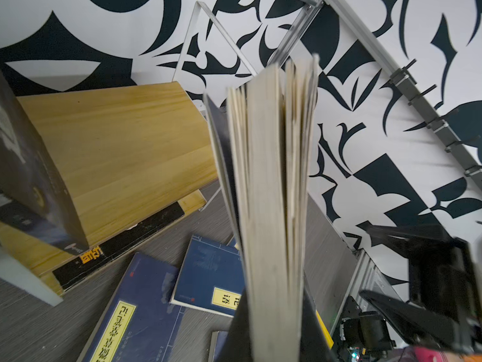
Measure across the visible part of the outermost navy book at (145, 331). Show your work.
Physical size ~ 13.0 cm
Edges: (105, 309), (172, 346)
Size in pixels = sqrt((172 - 105)**2 + (346 - 309)**2) = 77 px
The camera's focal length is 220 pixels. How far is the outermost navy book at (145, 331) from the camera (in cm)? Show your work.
Depth = focal length * physical size / size in pixels = 220 * 13.0 / 77 = 37.1 cm
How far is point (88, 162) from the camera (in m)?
0.270
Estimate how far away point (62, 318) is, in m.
0.338
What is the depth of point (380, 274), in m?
0.837
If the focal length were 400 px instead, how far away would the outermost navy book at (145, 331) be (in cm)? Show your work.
Depth = focal length * physical size / size in pixels = 400 * 13.0 / 77 = 67.5 cm
